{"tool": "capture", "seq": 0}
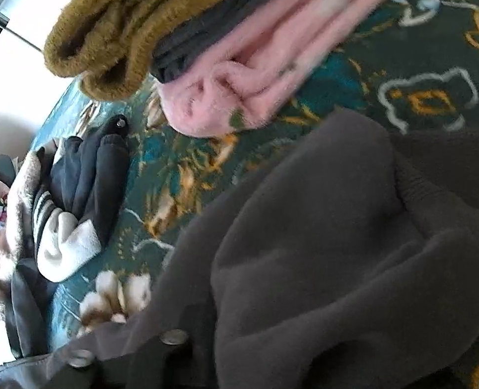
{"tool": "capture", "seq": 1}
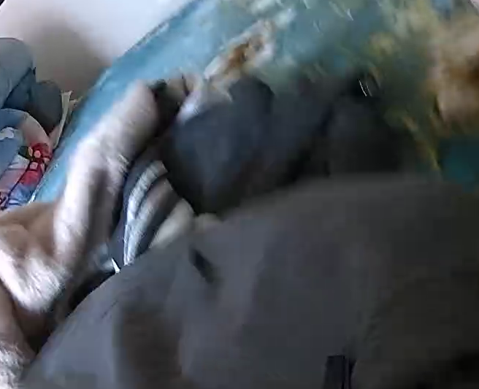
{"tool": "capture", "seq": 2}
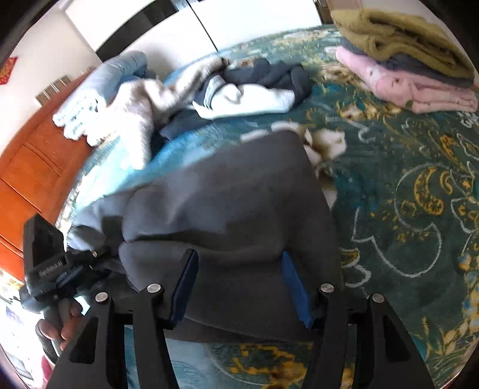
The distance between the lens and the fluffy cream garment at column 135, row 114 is 28.2cm.
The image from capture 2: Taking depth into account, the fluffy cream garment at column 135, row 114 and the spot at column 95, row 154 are 86.7cm apart.
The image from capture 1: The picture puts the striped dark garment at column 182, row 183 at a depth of 33.6cm.
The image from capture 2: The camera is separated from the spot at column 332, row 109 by 20.5cm.
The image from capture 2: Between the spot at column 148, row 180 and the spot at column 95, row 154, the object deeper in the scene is the spot at column 95, row 154.
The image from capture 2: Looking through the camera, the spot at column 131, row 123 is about 28.2cm away.
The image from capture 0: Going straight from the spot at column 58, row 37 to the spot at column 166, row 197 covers 14.8cm.
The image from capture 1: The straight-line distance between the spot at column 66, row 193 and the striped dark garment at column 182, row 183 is 11.8cm.
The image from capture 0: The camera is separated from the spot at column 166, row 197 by 24.2cm.
